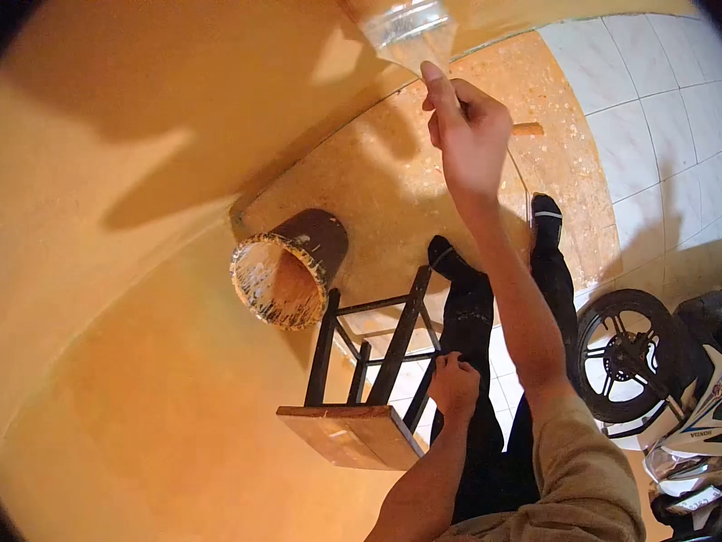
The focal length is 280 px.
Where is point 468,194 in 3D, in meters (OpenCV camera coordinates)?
(0.087, -0.063, 0.208)

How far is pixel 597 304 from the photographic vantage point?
78.6cm

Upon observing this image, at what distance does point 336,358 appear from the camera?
1.200 metres

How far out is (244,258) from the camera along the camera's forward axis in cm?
74.3

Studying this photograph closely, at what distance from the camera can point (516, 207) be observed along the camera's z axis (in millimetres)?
732

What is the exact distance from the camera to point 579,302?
0.786m

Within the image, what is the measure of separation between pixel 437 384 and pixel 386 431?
0.500ft

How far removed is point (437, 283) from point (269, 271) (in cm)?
55.1

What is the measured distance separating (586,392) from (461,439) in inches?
29.75

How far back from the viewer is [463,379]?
1.443ft

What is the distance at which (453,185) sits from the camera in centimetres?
20.9

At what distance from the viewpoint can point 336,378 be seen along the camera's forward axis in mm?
1161

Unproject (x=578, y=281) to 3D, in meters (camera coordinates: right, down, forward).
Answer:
(0.750, 0.029, 0.750)

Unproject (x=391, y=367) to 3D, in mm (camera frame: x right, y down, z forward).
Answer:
(68, 220, 606)

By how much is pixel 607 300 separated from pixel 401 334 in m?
0.880

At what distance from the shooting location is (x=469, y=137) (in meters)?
0.181
